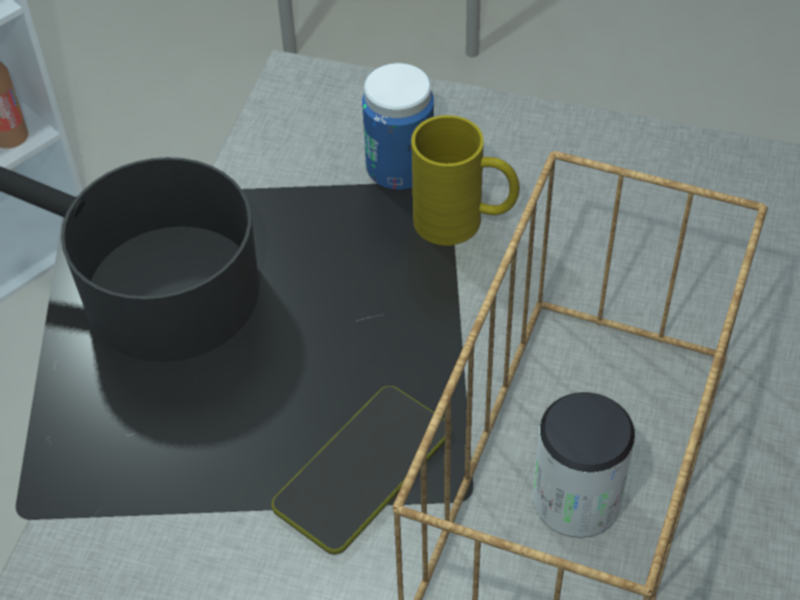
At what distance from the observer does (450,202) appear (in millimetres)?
1280

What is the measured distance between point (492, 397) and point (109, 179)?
0.408 m

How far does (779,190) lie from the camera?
1.365m

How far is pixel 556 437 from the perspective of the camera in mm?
1058

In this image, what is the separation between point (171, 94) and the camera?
9.165ft

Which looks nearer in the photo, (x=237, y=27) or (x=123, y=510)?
(x=123, y=510)

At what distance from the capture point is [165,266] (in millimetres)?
1314

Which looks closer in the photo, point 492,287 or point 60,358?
point 492,287

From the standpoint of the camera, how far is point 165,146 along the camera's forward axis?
270.0cm

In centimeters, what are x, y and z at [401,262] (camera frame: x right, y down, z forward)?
(0.1, -3.6, 131.6)

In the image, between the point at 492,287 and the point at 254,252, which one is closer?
the point at 492,287

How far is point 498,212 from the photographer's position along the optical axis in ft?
4.311

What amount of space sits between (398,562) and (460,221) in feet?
1.402

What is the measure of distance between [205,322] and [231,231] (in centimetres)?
13.3

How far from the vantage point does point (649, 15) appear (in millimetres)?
2915

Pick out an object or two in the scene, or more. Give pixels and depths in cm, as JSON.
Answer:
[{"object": "pot", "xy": [156, 253], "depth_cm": 132.5}, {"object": "phone", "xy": [357, 471], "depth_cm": 116.1}]

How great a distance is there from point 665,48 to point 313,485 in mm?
1930

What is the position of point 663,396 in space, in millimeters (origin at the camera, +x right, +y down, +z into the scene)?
(233, 85, 1213)
